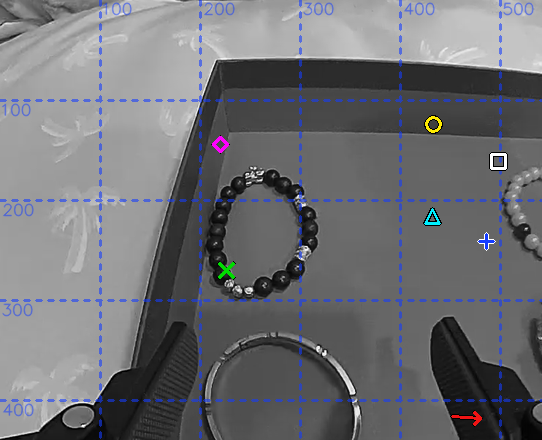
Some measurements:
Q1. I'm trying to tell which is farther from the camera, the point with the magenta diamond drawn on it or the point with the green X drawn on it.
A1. the point with the magenta diamond drawn on it

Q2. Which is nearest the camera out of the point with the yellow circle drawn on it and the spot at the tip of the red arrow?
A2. the spot at the tip of the red arrow

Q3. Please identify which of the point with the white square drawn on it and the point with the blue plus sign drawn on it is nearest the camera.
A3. the point with the blue plus sign drawn on it

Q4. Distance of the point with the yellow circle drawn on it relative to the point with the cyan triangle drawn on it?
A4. 2.5 in

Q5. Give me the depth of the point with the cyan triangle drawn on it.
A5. 8.3 in

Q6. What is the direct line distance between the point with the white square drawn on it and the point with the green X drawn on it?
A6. 6.4 in

